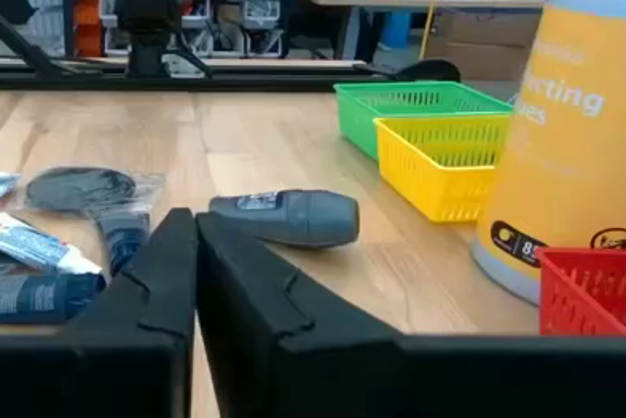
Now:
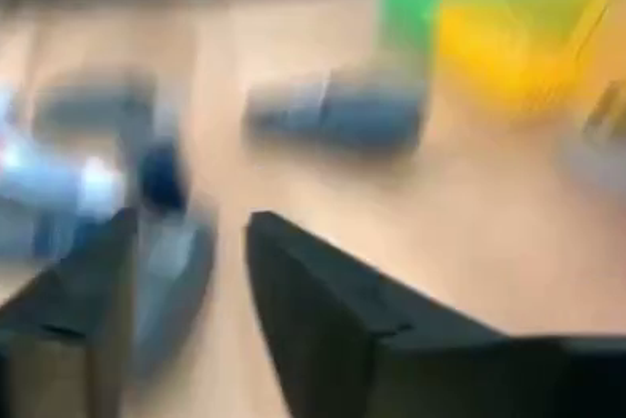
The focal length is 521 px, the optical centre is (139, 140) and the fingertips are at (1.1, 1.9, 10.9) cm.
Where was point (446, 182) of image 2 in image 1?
[377, 275]
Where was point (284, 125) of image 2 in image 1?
[244, 218]
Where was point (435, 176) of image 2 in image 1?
[368, 269]
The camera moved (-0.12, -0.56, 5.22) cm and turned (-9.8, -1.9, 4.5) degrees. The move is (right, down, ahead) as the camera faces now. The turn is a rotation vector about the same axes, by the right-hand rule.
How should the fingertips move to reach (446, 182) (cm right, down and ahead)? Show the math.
Same point in image 1: (377, 275)
Lens distortion: small
Without the rotation = (377, 275) rotated by (9.8, 1.9, -4.5) degrees = (398, 165)
Shift in x = 398 - 446 = -48 px
Pixels from centre = 398 - 139 = 259 px
Depth = (focal length · move right - pixels from centre · move ahead) / shift = (521 · (-0.12) - 259 · 5.22) / (-48) = (-62.52 - 1351.98) / (-48) = -1414.5 / (-48) = 29.5 cm
Right of the camera ≈ 17.6 cm
Down from the camera ≈ 2.4 cm
From the fingertips = (right, down, depth) - fingertips = (17.6, 2.4, 29.5) - (1.1, 1.9, 10.9) = (16.5, 0.5, 18.6) cm
Between the fingers? no
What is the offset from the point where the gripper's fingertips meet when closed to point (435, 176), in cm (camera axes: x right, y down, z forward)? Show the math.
Same point in image 1: (368, 269)
Lens distortion: small
Without the rotation = (368, 269) rotated by (9.8, 1.9, -4.5) degrees = (389, 160)
Shift in x = 389 - 435 = -46 px
Pixels from centre = 389 - 139 = 250 px
Depth = (focal length · move right - pixels from centre · move ahead) / shift = (521 · (-0.12) - 250 · 5.22) / (-46) = (-62.52 - 1305) / (-46) = -1367.52 / (-46) = 29.7 cm
Right of the camera ≈ 17.1 cm
Down from the camera ≈ 2.1 cm
From the fingertips = (right, down, depth) - fingertips = (17.1, 2.1, 29.7) - (1.1, 1.9, 10.9) = (16.0, 0.2, 18.8) cm
Between the fingers? no
